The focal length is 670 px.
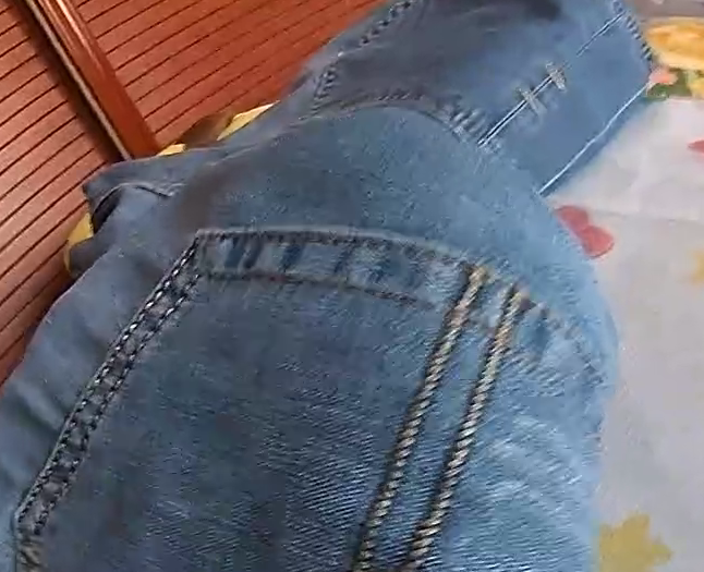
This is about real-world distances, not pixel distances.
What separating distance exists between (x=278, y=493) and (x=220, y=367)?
0.028m

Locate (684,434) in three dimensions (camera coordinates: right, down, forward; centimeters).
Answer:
(8.5, 3.4, 15.6)

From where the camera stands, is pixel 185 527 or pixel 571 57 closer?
pixel 185 527

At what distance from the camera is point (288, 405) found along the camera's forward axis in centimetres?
11.5

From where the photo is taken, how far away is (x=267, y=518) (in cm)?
10.6

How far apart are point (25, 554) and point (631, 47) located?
28.2 centimetres

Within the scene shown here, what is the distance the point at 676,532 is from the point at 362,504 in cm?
8.2

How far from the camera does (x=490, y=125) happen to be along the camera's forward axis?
23.2cm

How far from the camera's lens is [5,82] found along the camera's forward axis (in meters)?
0.685

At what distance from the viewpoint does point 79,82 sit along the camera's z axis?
0.727 metres

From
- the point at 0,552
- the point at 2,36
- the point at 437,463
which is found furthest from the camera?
the point at 2,36

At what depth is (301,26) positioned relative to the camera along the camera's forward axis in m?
0.946

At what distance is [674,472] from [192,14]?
833 mm

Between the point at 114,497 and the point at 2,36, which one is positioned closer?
the point at 114,497

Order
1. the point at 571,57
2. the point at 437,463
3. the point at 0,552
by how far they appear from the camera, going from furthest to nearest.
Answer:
the point at 571,57, the point at 0,552, the point at 437,463

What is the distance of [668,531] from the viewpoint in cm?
13.5

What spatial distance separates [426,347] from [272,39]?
2.915ft

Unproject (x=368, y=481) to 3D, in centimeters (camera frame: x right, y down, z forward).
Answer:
(0.3, 3.0, 10.2)

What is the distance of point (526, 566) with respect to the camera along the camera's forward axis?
0.311 ft

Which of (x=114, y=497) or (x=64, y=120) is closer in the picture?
(x=114, y=497)

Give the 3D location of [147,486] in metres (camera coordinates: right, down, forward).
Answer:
(-0.038, 0.036, 0.119)

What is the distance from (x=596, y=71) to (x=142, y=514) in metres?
0.231

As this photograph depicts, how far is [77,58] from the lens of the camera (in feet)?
2.344
